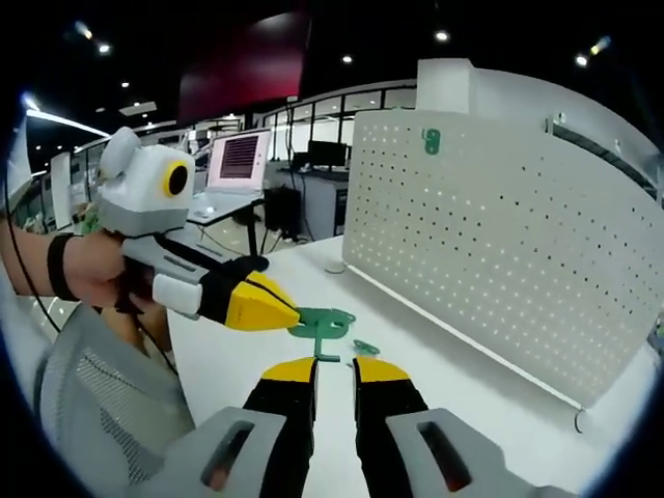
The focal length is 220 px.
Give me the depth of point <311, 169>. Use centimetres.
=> 272.8
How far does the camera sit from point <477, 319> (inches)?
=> 12.2
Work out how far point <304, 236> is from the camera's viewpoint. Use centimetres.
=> 271.4
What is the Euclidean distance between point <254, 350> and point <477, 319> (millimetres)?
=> 370
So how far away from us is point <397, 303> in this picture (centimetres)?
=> 43.0
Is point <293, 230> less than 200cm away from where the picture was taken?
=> no
